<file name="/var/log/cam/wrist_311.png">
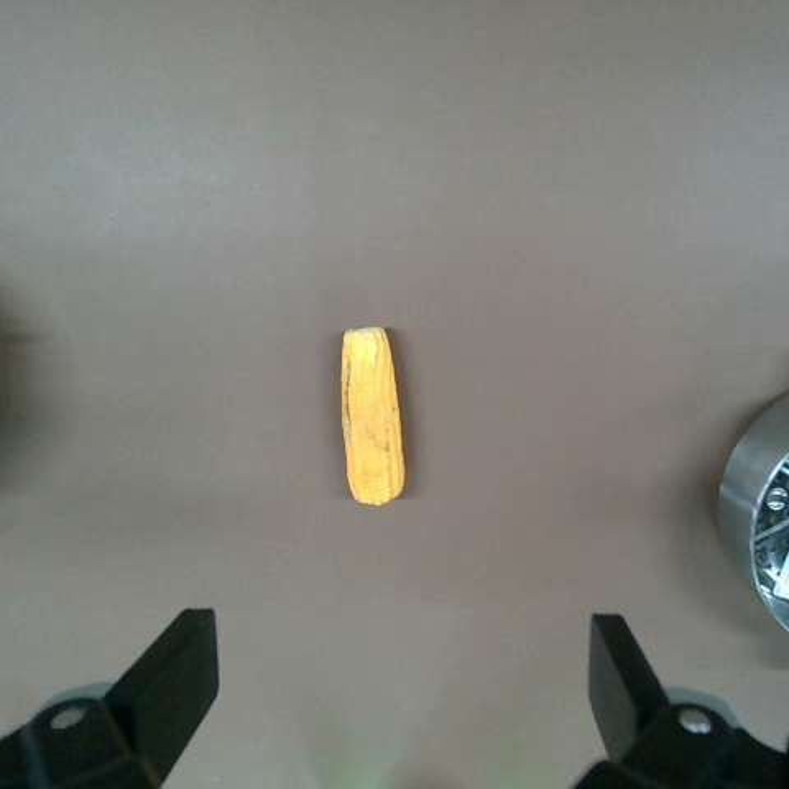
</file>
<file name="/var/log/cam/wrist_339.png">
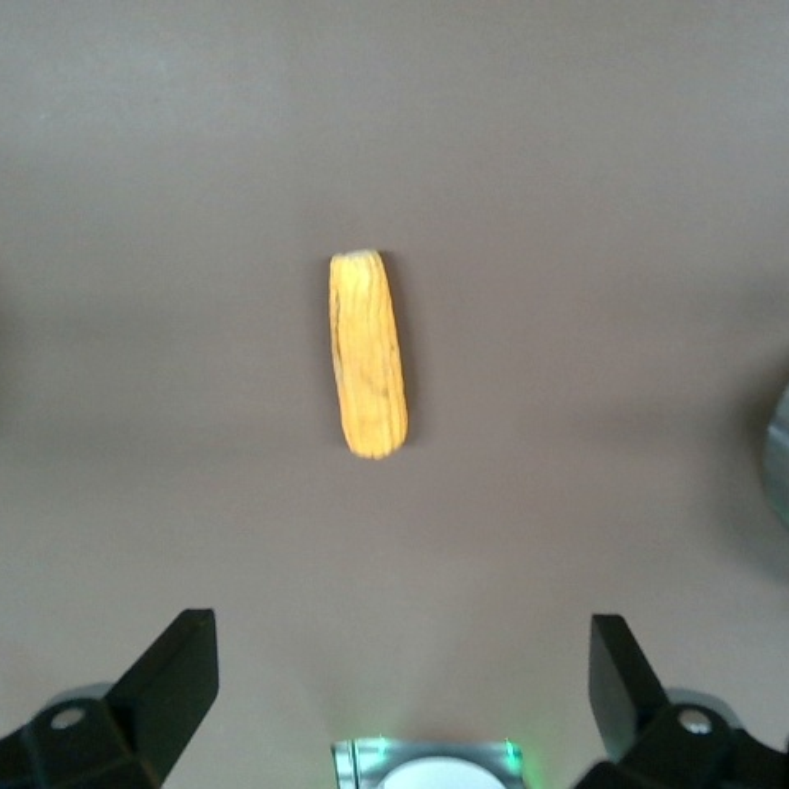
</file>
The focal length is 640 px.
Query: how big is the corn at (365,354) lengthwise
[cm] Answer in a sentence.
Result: The longest side of the corn at (365,354) is approximately 15.4 cm.
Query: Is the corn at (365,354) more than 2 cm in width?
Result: Yes.
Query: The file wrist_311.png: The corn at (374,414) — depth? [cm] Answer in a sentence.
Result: The z-distance from the camera to the corn at (374,414) is 53.8 cm.
